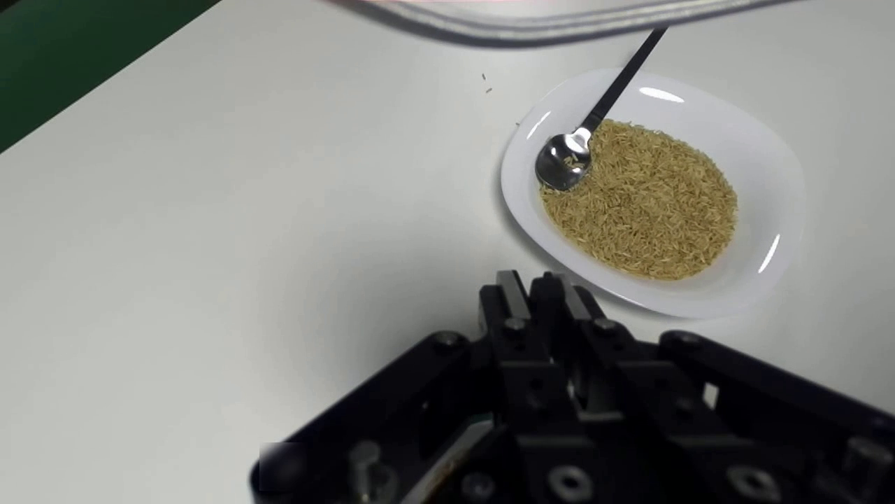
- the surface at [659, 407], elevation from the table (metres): 0.226
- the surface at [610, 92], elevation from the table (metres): 0.026
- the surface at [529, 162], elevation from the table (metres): 0.021
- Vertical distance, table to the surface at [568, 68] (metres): 0.000
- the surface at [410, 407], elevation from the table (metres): 0.215
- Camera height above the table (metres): 0.319
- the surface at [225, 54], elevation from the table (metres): 0.000
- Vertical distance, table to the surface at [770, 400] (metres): 0.216
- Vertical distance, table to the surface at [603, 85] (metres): 0.025
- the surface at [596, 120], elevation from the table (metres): 0.022
